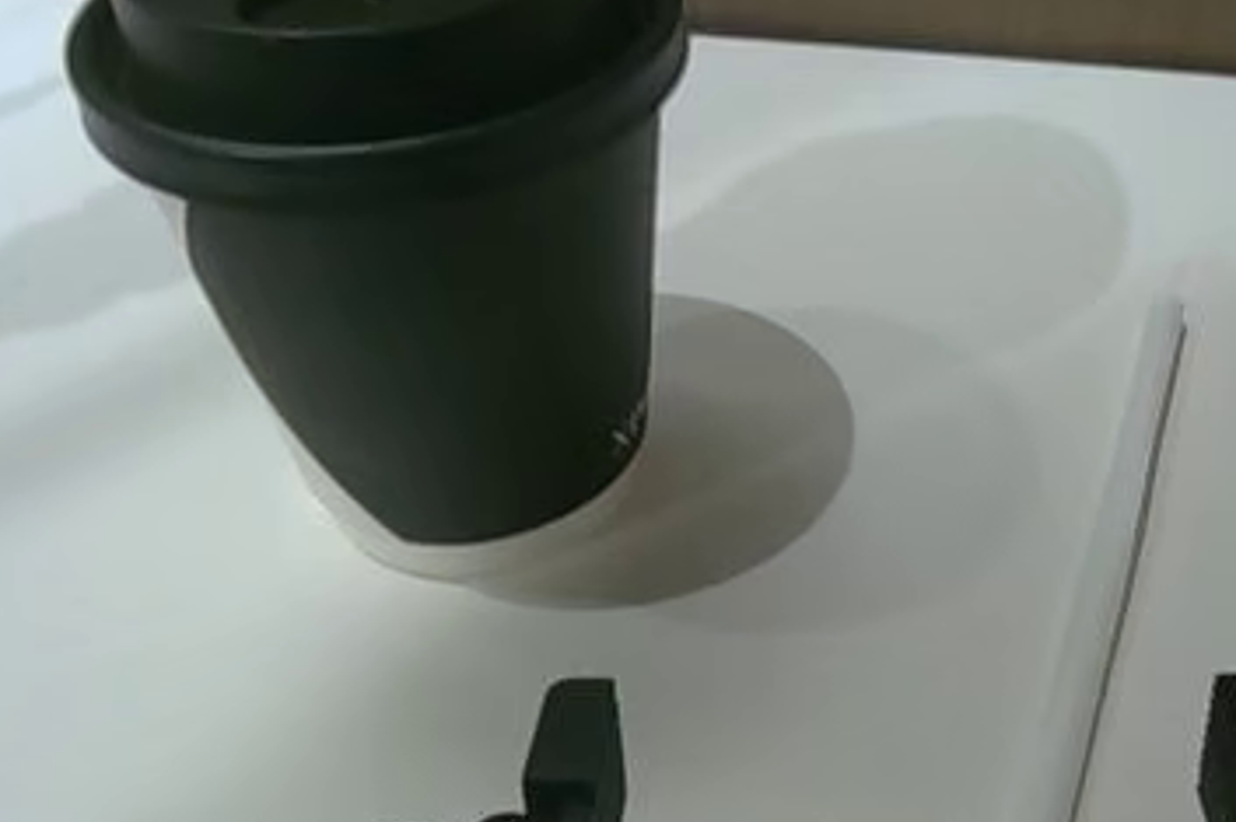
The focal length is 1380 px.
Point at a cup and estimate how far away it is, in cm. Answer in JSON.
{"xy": [386, 43], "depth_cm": 17.7}
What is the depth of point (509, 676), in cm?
24.0
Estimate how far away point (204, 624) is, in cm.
24.9
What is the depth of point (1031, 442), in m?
0.283
